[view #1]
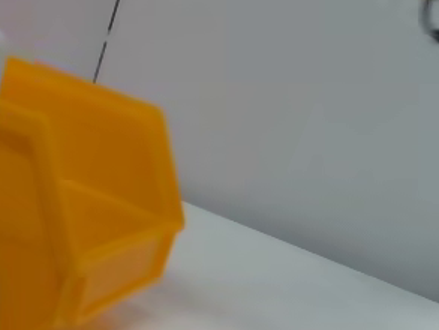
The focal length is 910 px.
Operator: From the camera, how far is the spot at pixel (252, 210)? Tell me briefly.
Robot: About 87.7 centimetres.
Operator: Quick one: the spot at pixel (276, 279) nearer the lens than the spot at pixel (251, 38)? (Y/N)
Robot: Y
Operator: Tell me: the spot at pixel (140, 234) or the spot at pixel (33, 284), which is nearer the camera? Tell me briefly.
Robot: Should be the spot at pixel (33, 284).
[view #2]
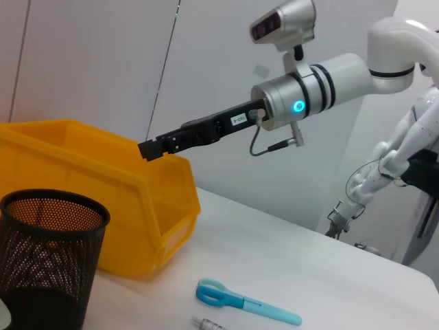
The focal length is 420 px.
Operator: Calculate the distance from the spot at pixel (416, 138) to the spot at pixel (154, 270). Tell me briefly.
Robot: I get 155.9 centimetres.
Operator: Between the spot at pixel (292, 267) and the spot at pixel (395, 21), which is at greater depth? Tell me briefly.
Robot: The spot at pixel (292, 267) is more distant.
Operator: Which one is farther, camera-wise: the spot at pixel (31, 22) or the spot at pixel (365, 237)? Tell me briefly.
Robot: The spot at pixel (365, 237) sits farther back.
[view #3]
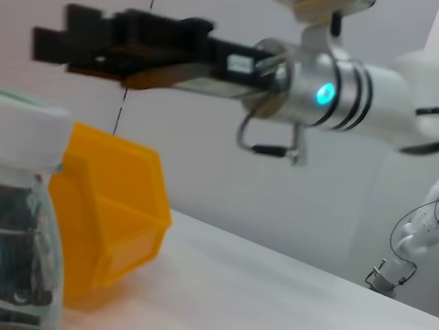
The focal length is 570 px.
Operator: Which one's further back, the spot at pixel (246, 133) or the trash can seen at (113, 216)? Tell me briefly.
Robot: That's the spot at pixel (246, 133).
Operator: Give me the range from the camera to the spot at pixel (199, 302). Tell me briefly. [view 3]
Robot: Somewhere near 54.6 centimetres.
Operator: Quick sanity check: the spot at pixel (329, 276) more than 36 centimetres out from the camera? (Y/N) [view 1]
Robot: Y
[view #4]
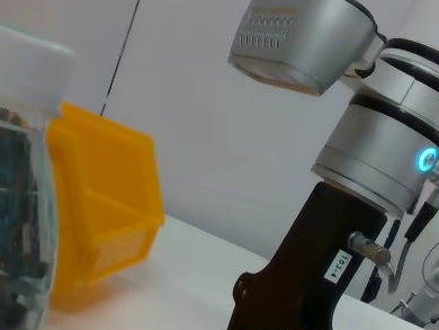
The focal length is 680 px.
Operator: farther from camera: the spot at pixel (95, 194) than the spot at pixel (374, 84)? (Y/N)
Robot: Y
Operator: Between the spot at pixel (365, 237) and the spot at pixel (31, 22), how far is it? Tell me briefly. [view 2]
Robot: Looks like 220.9 centimetres.
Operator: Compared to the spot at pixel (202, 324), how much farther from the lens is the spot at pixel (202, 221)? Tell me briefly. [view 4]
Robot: Roughly 35.6 centimetres farther from the camera.
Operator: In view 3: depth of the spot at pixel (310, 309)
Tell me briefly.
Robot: I'd say 62.0 centimetres.
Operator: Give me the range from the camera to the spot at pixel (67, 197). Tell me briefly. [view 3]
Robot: Roughly 42.8 centimetres from the viewpoint.
